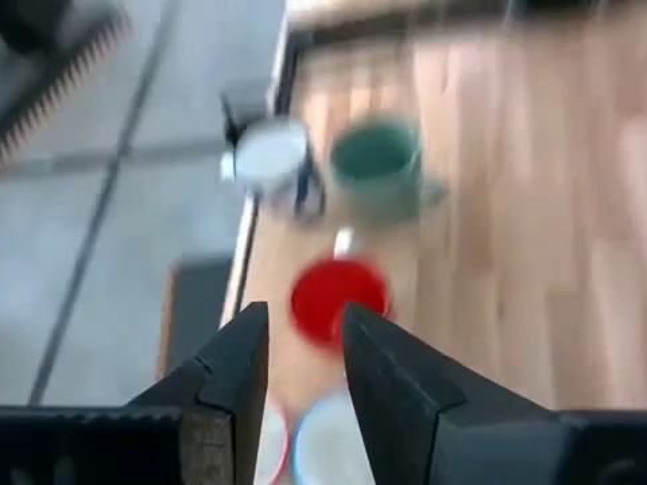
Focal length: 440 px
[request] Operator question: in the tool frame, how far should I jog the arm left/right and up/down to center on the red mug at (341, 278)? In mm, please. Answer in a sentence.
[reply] To line the gripper up with the red mug at (341, 278) in its own frame, it should move 52 mm right and 107 mm down.
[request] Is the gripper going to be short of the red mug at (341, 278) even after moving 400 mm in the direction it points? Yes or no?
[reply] no
